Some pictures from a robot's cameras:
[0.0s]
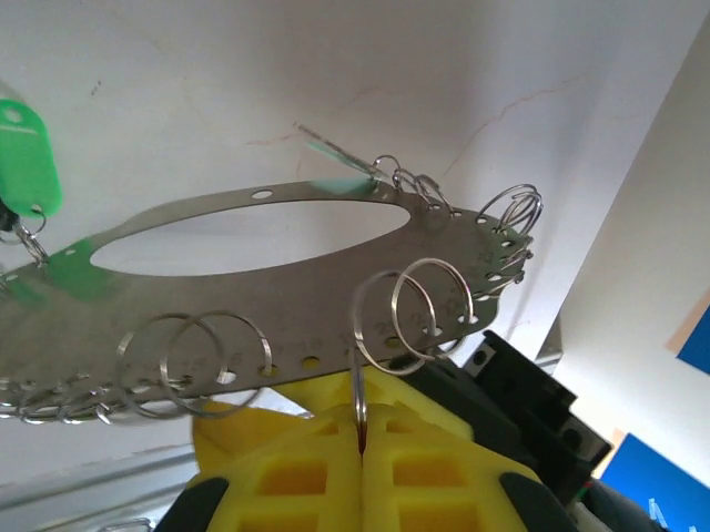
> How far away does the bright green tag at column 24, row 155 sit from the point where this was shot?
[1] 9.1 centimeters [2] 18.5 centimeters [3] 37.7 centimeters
[2]
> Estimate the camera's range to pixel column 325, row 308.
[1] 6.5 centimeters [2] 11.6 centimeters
[2]
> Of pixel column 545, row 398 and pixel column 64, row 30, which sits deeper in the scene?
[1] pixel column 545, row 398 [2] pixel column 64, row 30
[2]
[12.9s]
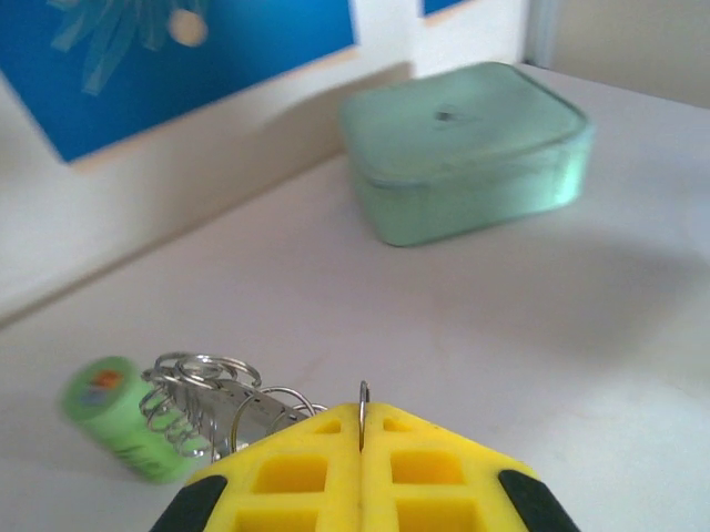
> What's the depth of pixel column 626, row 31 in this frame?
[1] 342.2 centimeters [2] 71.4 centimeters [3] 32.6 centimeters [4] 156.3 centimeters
[2]
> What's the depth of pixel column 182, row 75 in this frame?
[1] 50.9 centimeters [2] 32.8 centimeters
[1]
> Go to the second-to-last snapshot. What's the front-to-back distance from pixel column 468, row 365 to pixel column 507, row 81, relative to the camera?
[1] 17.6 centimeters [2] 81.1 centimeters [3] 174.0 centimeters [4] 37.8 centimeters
[1]
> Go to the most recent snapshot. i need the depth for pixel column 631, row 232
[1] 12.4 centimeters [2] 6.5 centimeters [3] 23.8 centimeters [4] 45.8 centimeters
[4]
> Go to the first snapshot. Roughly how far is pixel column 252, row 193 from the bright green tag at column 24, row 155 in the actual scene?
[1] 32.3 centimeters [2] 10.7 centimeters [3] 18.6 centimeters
[2]
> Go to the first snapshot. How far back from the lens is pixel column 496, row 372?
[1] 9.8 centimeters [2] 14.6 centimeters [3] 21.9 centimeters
[2]
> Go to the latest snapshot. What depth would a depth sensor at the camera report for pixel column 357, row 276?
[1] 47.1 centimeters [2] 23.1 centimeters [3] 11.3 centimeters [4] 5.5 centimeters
[1]
